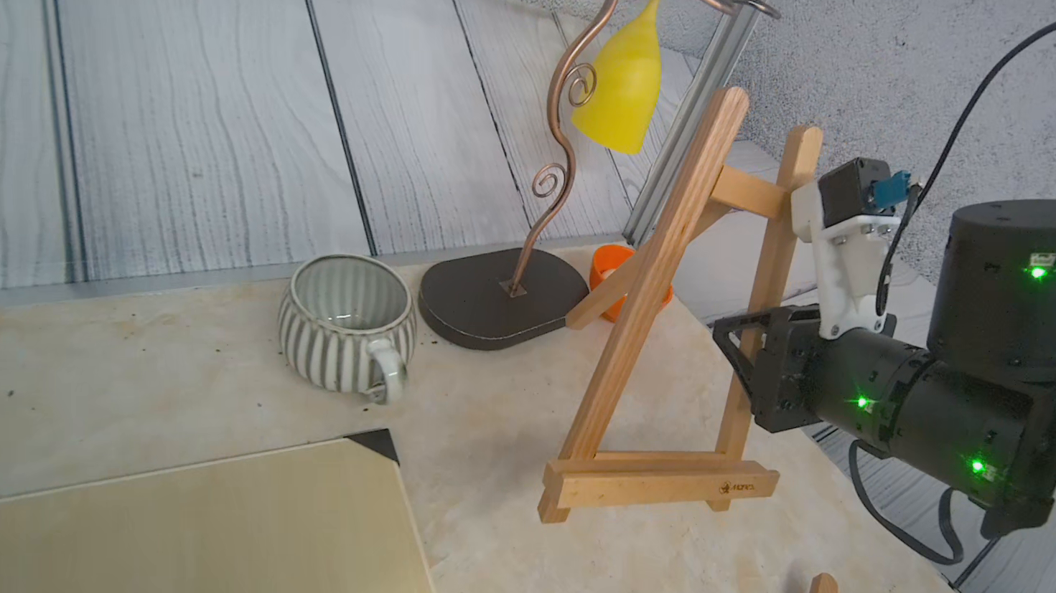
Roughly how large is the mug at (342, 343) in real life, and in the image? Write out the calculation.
Real span ≈ 10.7 cm
Edge pixels: (331, 391), (363, 256)
Span in the image = √((363 − 331)² + (391 − 256)²) = 139 px
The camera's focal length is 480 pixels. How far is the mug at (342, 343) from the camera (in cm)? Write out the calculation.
Distance = focal length × real span / span in the image = 480 × 10.7 / 139 = 36.9 cm
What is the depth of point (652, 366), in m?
0.595
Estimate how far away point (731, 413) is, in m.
0.349
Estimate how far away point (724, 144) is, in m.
0.273
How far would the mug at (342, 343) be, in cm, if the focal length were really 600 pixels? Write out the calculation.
Distance = focal length × real span / span in the image = 600 × 10.7 / 139 = 46.2 cm
